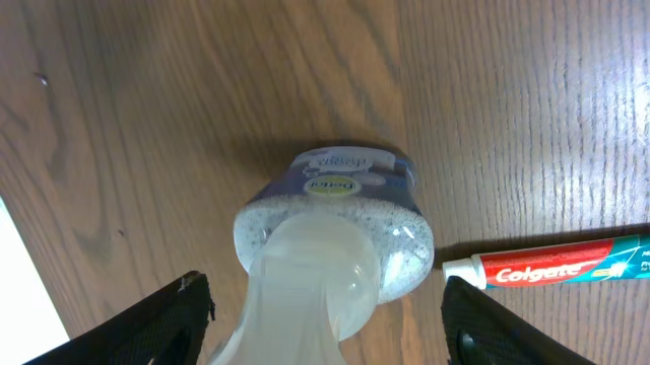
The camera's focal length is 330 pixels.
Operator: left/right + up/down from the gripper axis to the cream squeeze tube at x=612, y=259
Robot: 170 mm right, then 50 mm down
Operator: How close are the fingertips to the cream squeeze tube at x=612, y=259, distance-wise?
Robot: Around 196 mm
